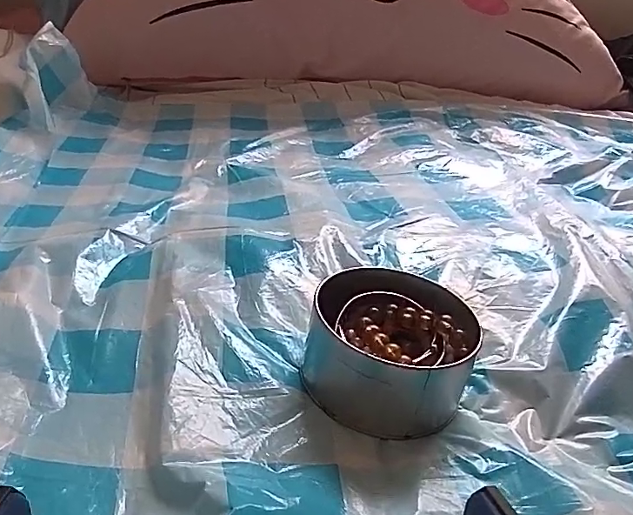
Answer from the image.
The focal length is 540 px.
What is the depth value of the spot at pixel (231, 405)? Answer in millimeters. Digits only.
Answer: 267
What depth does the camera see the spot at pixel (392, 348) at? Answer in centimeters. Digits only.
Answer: 28.5
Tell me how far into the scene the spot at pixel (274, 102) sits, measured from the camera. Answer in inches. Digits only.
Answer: 34.6
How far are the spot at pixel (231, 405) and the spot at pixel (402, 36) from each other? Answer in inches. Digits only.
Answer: 32.4
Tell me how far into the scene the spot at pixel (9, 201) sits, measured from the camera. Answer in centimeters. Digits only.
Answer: 46.4
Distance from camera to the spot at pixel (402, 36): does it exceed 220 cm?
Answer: Nope
